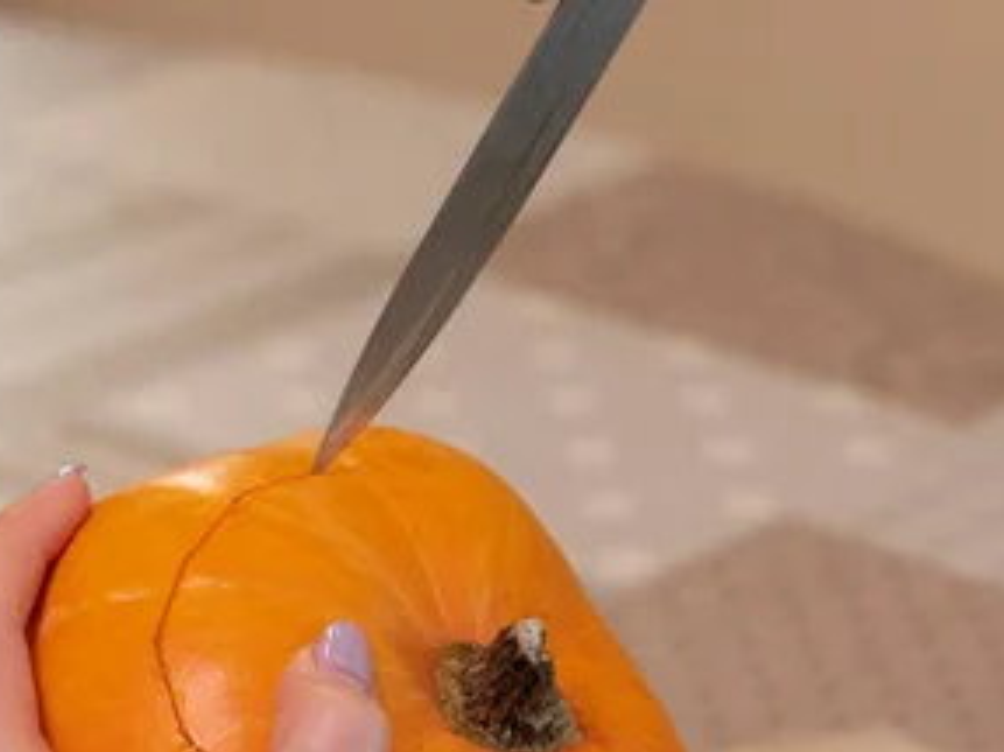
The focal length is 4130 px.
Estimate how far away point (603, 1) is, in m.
0.824
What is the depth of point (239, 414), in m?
1.251
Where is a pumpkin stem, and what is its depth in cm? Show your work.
Pixel: (505, 694)
Edges: (446, 648), (568, 746)
Size in pixels = √((568 - 446)² + (746 - 648)²) = 156 px
Actual size ≈ 3.2 cm
Distance from the camera = focal length · actual size / size in pixels = 4130 · 3.2 / 156 = 84.7 cm
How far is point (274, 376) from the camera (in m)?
1.279
